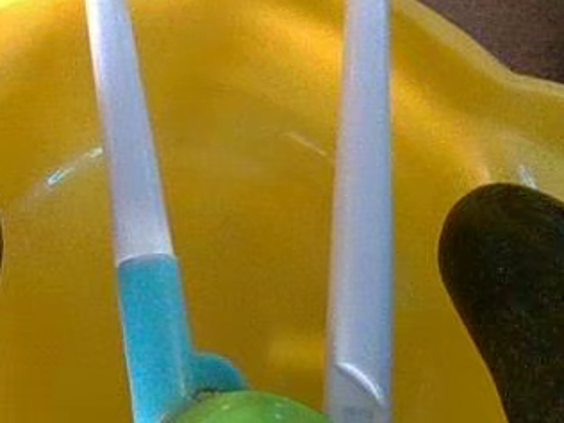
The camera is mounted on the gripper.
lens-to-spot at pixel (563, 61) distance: 18.9 cm
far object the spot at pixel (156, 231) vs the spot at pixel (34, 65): The spot at pixel (34, 65)
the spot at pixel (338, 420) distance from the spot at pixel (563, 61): 14.0 cm
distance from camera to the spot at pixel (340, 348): 8.4 cm
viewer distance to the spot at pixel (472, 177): 12.2 cm
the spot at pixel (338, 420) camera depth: 7.9 cm
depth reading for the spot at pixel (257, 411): 7.3 cm
